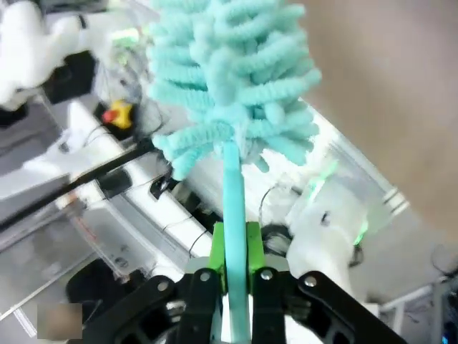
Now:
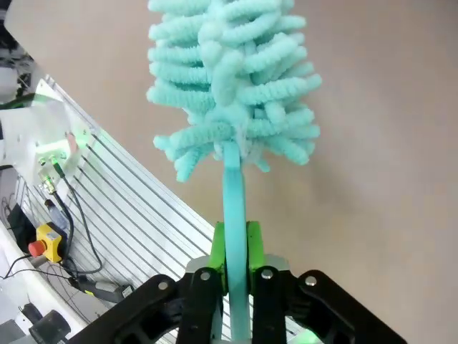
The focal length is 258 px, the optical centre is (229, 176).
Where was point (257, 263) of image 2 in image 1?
on the gripper
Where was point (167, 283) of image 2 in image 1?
on the gripper
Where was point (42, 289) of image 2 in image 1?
[113, 149]
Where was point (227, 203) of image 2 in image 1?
moved
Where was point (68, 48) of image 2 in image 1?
out of view
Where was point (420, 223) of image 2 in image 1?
[354, 17]
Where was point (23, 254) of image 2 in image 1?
[101, 124]
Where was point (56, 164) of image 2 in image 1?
[130, 45]
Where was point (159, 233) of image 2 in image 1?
hidden
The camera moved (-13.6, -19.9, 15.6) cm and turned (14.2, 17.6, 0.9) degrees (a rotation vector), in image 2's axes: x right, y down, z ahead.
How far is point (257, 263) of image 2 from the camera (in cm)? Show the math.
In image 1: it moves with the camera, so can't triangulate
Depth ~ 10.7 cm
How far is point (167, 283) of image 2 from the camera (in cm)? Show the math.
In image 1: it moves with the camera, so can't triangulate
Depth ~ 9.7 cm
